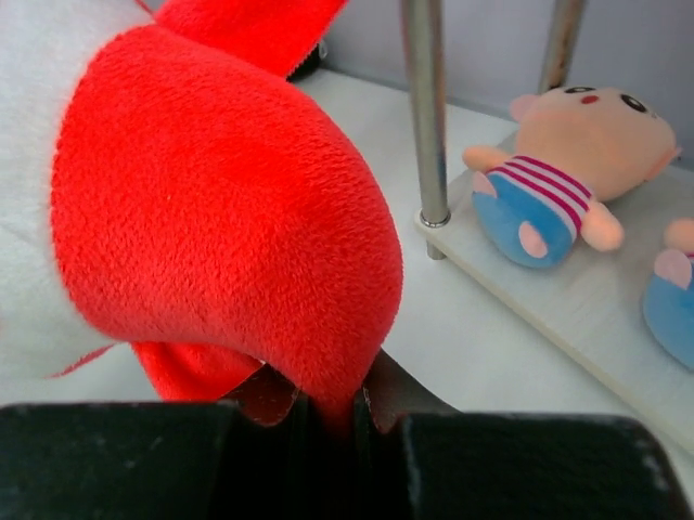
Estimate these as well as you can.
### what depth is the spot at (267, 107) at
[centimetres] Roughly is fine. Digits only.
8

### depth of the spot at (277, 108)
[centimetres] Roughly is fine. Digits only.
8

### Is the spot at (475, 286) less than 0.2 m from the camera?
No.

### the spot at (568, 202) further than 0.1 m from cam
Yes.

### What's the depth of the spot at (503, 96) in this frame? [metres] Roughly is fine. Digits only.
0.57

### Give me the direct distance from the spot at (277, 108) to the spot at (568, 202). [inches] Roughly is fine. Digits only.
12

